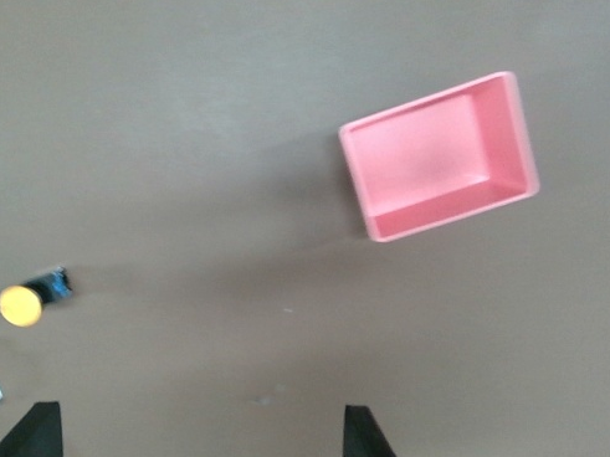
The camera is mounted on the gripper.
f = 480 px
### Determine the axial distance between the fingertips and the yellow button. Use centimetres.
That'd be 28.4 cm.

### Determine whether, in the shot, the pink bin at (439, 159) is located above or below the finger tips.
In the shot, the pink bin at (439, 159) is above the finger tips.

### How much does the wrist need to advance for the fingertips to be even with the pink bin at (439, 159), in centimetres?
32.2 cm from the fingertips.

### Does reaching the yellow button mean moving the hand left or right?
My answer: left.

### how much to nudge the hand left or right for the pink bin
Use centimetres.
21.1 cm right to line up with the pink bin.

